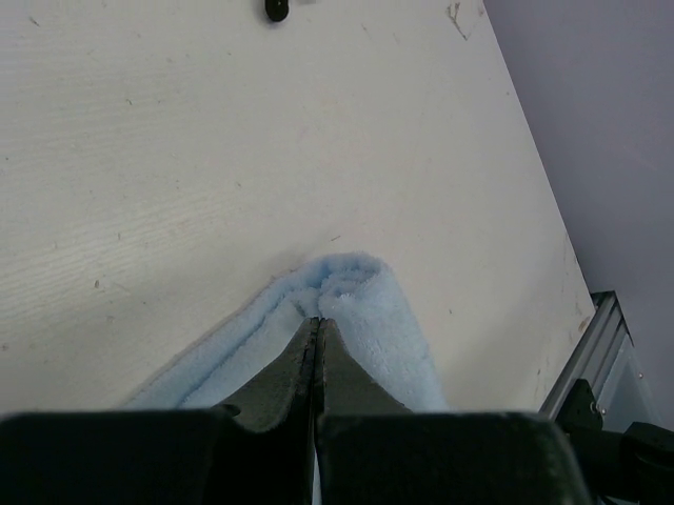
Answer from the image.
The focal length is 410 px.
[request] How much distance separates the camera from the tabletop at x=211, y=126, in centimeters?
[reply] 25.7 centimeters.
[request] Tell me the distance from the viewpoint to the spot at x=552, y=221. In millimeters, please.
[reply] 550 millimeters.
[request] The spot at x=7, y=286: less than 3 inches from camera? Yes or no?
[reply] No.
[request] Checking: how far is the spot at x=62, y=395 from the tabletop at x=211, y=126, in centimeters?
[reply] 16.8 centimeters.
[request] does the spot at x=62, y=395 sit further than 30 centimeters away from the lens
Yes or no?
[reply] No.
